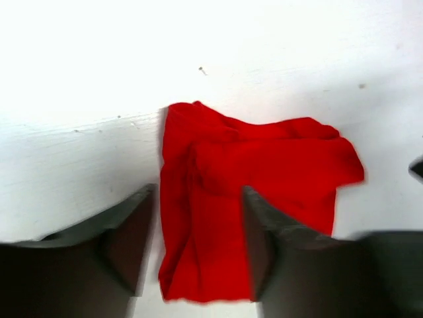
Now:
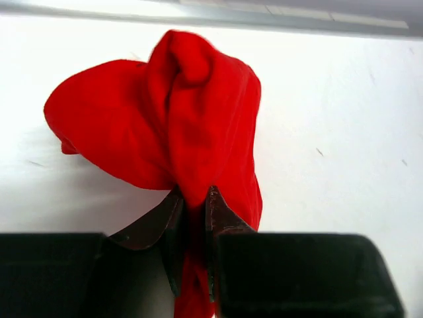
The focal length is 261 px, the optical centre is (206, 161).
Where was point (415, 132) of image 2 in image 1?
[384, 34]
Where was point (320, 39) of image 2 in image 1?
out of view
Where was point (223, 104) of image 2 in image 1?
moved
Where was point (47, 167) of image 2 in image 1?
out of view
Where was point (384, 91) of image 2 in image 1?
out of view
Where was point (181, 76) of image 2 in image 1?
moved
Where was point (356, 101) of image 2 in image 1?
out of view
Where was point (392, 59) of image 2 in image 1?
out of view
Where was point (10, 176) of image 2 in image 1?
out of view
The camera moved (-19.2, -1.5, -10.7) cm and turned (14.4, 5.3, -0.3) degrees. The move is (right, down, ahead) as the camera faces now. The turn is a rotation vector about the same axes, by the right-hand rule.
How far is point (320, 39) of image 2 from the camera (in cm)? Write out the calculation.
Same point in image 1: out of view, so can't triangulate
Estimated depth ~ 37.0 cm
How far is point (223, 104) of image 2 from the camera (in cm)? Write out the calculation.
Same point in image 1: it moved, so can't triangulate
Estimated depth ~ 11.3 cm
